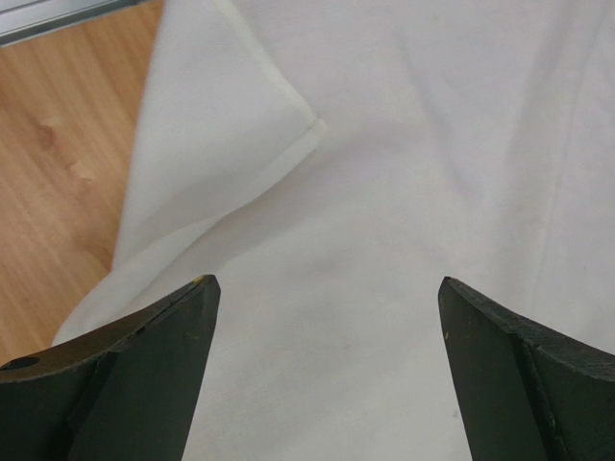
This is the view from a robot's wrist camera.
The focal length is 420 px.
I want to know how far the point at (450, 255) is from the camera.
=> 28.8 cm
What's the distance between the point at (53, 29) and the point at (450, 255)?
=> 27.2 cm
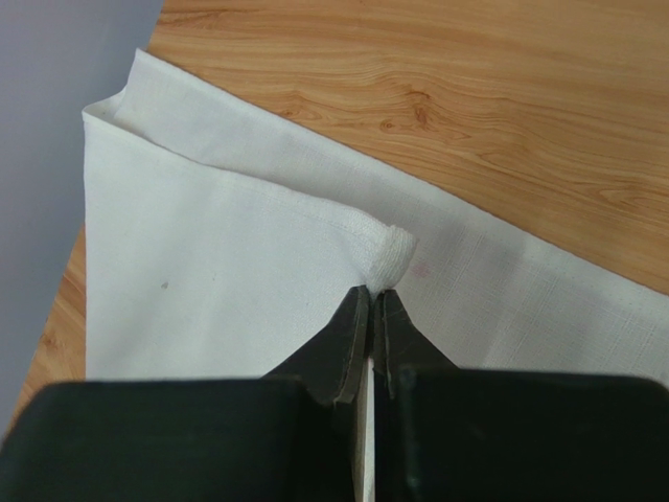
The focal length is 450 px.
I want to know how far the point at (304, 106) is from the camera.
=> 27.6 cm
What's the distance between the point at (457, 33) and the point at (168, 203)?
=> 22.3 cm
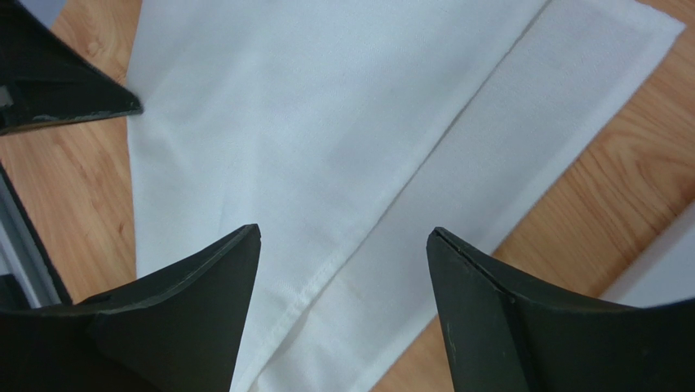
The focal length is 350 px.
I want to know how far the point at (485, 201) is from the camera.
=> 18.9 cm
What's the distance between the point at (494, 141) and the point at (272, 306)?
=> 17.1 cm
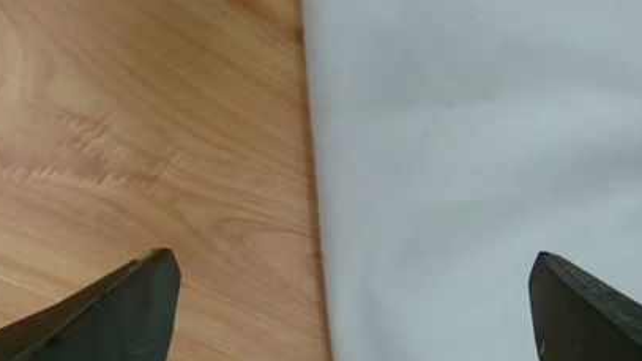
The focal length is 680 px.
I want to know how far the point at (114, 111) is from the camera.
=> 26.7 cm
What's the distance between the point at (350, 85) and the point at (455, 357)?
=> 14.6 cm
